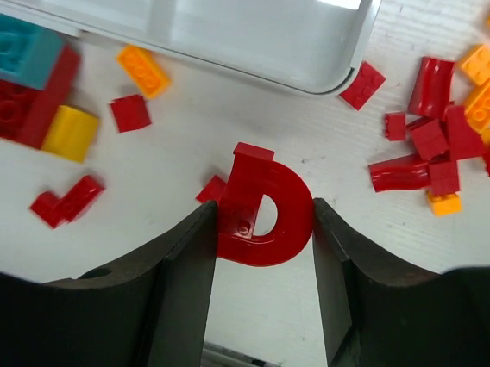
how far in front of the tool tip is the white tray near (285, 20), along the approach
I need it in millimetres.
103 mm
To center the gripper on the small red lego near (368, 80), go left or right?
right
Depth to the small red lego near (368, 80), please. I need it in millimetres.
193 mm
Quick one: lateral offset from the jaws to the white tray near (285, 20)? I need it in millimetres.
right 10 mm
